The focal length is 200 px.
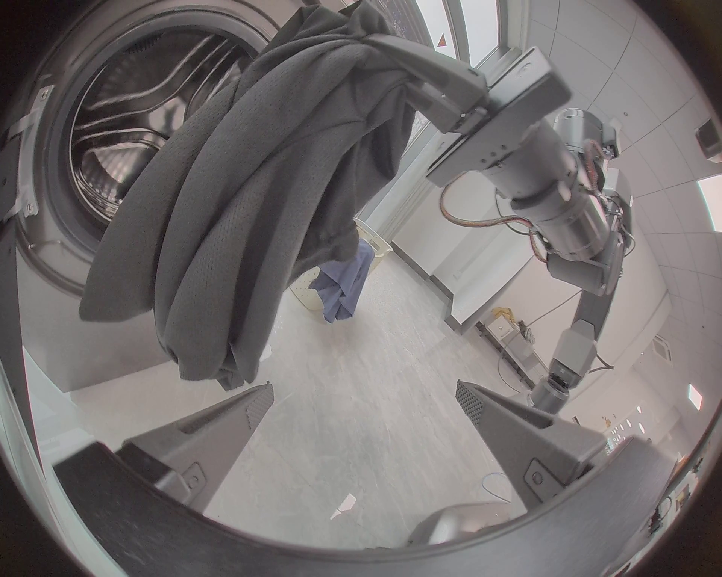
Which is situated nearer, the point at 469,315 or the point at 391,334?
the point at 391,334

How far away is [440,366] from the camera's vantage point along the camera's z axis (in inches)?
42.78

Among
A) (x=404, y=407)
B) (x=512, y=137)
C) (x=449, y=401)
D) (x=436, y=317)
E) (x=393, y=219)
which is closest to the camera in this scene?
(x=512, y=137)

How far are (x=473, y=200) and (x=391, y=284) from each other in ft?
5.120

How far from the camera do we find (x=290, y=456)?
1.173 feet

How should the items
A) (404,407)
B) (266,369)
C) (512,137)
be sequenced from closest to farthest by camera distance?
(512,137)
(266,369)
(404,407)

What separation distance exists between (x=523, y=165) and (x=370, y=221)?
189.9 cm

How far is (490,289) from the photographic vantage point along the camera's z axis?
61.81 inches

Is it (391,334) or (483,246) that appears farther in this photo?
(483,246)

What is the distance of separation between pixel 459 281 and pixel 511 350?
117.2 centimetres

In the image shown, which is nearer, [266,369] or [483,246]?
[266,369]

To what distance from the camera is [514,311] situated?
2.177 m

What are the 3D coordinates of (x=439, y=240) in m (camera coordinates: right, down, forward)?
(0.970, -0.581, 2.283)

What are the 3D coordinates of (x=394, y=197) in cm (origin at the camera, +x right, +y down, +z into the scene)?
(32.4, -85.5, 174.6)

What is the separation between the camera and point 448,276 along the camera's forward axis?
2522 mm

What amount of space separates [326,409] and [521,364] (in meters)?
2.817

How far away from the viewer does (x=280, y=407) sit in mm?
439

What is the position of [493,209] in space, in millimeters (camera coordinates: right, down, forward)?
(1561, -923, 1925)

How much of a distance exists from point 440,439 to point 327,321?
68.6cm

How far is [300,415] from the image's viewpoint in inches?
17.92

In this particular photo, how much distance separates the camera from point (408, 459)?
0.504 metres

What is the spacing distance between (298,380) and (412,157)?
197.7 centimetres

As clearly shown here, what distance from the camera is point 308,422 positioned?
0.453 metres
